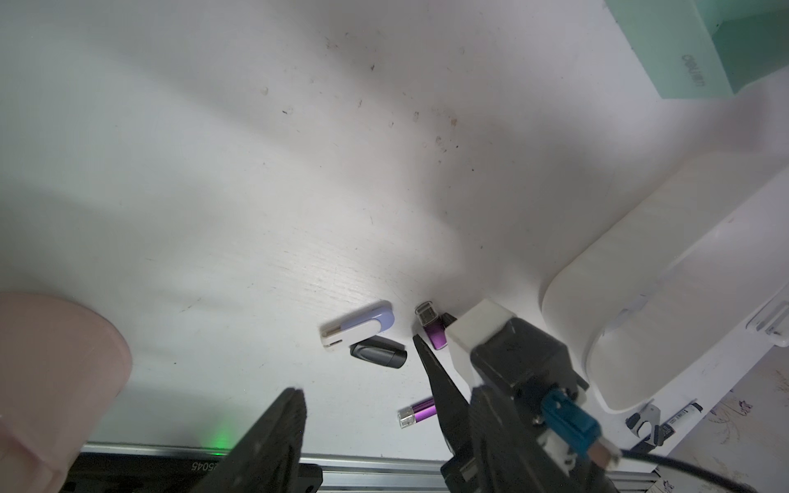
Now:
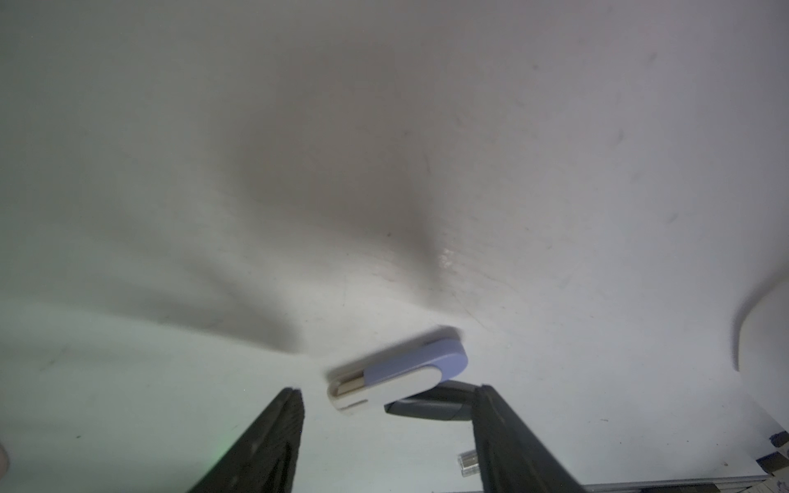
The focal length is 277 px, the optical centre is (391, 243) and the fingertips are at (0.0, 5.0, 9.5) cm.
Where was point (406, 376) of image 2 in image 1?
[362, 324]
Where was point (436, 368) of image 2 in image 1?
[378, 321]
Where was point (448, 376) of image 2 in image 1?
[384, 328]
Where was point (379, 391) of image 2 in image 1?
[348, 335]
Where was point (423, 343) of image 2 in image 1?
[371, 309]
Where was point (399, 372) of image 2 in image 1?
[359, 323]
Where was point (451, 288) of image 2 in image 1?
[384, 278]
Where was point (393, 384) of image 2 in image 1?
[355, 329]
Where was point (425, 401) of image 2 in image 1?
[372, 348]
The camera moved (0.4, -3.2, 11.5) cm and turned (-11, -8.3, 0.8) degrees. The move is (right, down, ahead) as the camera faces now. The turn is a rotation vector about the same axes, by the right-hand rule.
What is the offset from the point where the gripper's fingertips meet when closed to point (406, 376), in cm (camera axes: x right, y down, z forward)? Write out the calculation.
In image 1: (362, 324)
Lens distortion: small
Corrected for the turn = (362, 324) rotated by (11, 8.3, -0.8) degrees = (403, 268)
Parallax in y = 268 - 376 = -108 px
Pixels from centre = 268 - 243 = 25 px
Depth = (focal length * move down - pixels from centre * move ahead) / parallax = (277 * (-3.2) - 25 * 11.5) / (-108) = (-886.4 - 287.5) / (-108) = -1173.9 / (-108) = 10.9 cm
Right of the camera ~ 0.6 cm
Down from the camera ~ 4.9 cm
Offset = (right, down, depth) - fingertips = (0.6, 4.9, 10.9) - (0.0, 5.0, 9.5) = (0.6, -0.1, 1.4) cm
Is that point where the fingertips would close? maybe
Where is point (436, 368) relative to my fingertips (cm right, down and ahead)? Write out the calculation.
In image 1: (378, 321)
Lens distortion: small
Corrected for the turn = (378, 321) rotated by (11, 8.3, -0.8) degrees = (419, 266)
Parallax in y = 266 - 368 = -102 px
Pixels from centre = 266 - 243 = 23 px
Depth = (focal length * move down - pixels from centre * move ahead) / parallax = (277 * (-3.2) - 23 * 11.5) / (-102) = (-886.4 - 264.5) / (-102) = -1150.9 / (-102) = 11.3 cm
Right of the camera ~ 1.8 cm
Down from the camera ~ 4.8 cm
Offset = (right, down, depth) - fingertips = (1.8, 4.8, 11.3) - (0.0, 5.0, 9.5) = (1.8, -0.2, 1.8) cm
Is that point where the fingertips would close? no
